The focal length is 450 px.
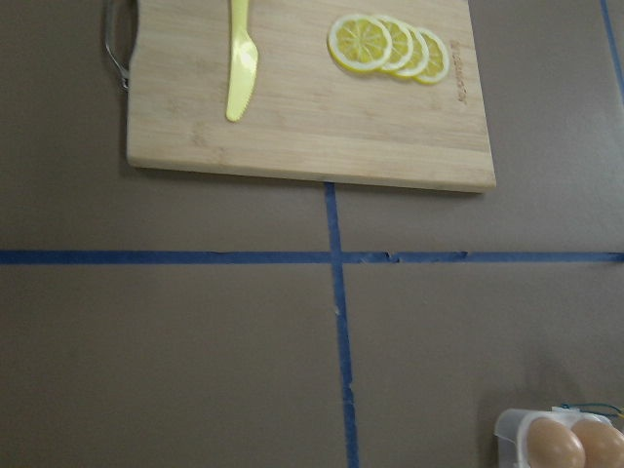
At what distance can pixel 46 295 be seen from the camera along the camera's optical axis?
317mm

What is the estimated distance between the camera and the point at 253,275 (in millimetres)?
365

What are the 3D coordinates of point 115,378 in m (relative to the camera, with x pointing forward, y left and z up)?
(0.318, 0.138, -0.100)

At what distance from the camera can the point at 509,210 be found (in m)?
0.461

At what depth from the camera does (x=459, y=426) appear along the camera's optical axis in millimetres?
389

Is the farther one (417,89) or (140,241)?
(417,89)

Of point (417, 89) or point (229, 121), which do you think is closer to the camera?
point (229, 121)

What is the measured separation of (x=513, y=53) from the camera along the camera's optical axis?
51.5 cm

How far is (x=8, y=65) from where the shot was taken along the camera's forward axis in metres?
0.344

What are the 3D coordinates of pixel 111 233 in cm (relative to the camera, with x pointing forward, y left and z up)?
(33.9, 15.0, 0.2)

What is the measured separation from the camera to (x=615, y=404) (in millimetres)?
446

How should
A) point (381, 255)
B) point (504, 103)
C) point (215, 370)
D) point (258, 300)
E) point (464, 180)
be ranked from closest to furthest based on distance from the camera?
point (215, 370)
point (258, 300)
point (381, 255)
point (464, 180)
point (504, 103)

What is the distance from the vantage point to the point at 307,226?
1.276ft

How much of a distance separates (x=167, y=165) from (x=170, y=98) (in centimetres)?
5.5

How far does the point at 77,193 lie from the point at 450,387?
13.51 inches

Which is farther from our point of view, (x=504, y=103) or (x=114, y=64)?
(x=504, y=103)

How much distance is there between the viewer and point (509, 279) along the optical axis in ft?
1.448

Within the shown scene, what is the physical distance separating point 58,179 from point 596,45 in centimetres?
62.4

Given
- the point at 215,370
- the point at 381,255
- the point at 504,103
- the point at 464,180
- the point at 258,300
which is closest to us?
the point at 215,370

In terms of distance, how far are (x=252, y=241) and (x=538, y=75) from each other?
392 mm

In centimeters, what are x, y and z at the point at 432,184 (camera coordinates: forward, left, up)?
(42.5, -11.2, 4.9)

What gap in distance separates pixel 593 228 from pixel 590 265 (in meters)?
0.043

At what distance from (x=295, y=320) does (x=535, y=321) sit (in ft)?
0.791
